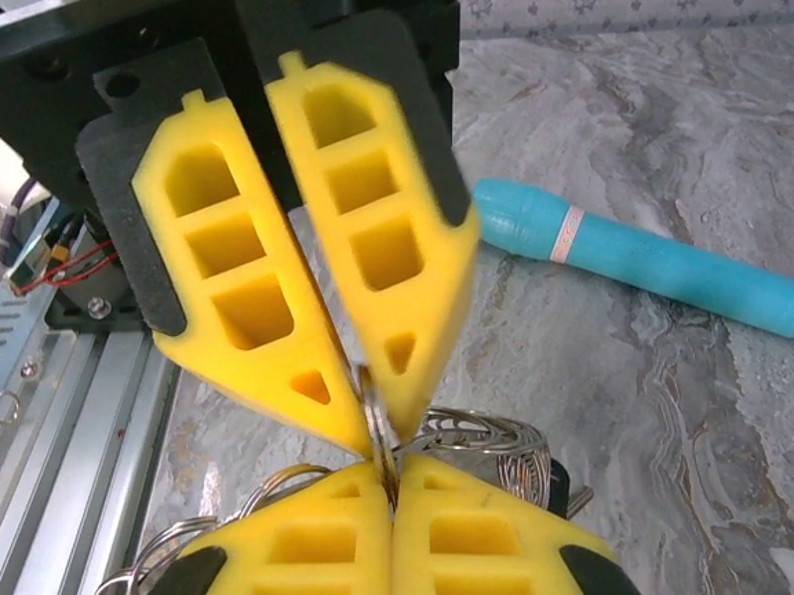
Query: If the gripper has to get away from the metal strip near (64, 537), which way should it move vertically in the image, down or up?
Result: up
Query: Moving the teal tube toward the metal strip: is that a move to the left or to the right in this view?
Result: left
Query: Direction in the image for moving the metal strip to the teal tube? Answer up or down.
Result: up
